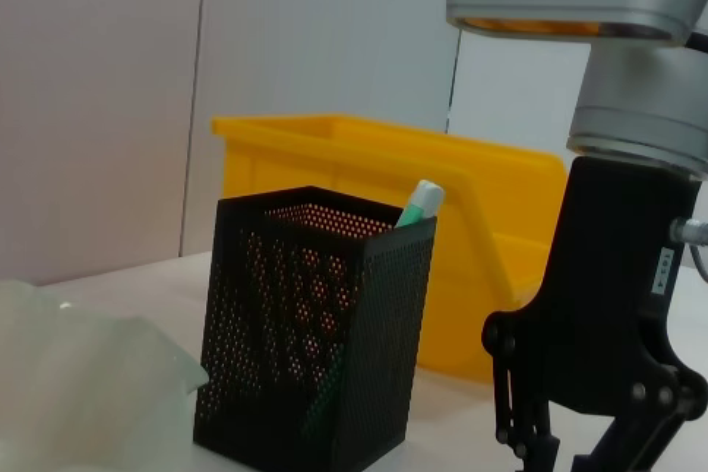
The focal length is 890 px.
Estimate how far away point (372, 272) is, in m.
0.357
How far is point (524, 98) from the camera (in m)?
0.963
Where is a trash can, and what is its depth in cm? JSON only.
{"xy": [360, 174], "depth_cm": 51.3}
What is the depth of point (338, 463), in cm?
36.7
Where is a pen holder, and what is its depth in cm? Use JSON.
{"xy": [316, 335], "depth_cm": 35.9}
